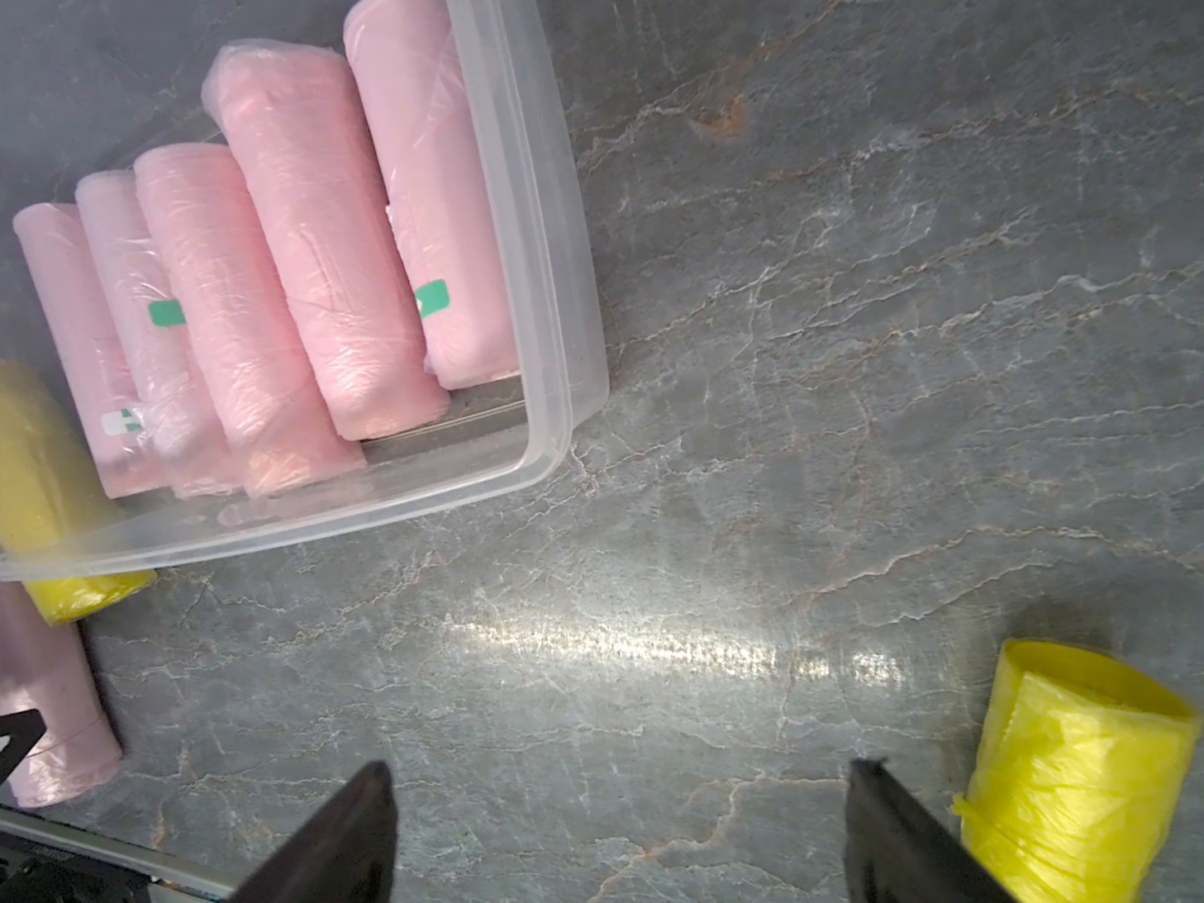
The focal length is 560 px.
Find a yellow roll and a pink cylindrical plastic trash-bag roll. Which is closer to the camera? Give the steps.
Yellow roll: at (1087, 745), depth ≈ 17.0 cm
Pink cylindrical plastic trash-bag roll: at (283, 105), depth ≈ 20.4 cm
Comparison: 17.0 < 20.4
Closer: yellow roll
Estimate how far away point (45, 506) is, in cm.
30.2
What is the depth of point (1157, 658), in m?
0.204
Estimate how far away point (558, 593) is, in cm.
26.8
